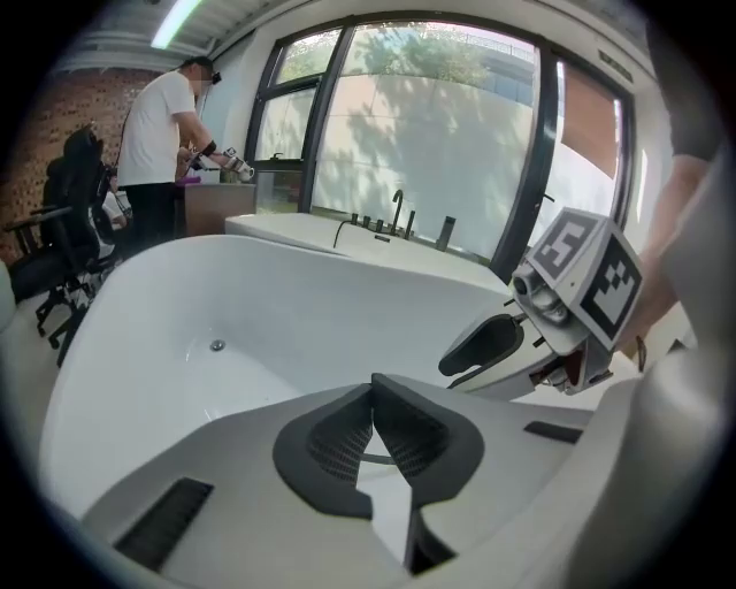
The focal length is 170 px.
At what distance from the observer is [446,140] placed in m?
0.854

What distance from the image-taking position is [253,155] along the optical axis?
4.162ft

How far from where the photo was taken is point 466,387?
0.386 feet

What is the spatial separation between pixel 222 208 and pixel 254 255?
0.540m

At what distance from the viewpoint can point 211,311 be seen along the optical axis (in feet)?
1.884

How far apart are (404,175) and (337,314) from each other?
3.515 feet

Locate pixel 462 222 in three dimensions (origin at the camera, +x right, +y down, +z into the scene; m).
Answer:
(0.628, -0.484, 1.038)

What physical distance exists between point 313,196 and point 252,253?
971 millimetres

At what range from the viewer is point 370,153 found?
103.8 centimetres

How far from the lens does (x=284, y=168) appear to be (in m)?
1.232

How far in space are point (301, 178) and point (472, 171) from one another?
1251 millimetres

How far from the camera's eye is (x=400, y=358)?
0.475 m

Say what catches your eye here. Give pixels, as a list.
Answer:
- person (161,138)

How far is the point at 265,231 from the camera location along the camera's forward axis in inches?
24.07

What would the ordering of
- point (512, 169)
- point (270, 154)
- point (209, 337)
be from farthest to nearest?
1. point (270, 154)
2. point (512, 169)
3. point (209, 337)

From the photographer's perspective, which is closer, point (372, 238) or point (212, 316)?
point (212, 316)

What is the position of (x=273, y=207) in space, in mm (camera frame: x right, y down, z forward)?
(-968, -875, 1510)

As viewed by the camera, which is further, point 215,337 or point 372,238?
point 372,238
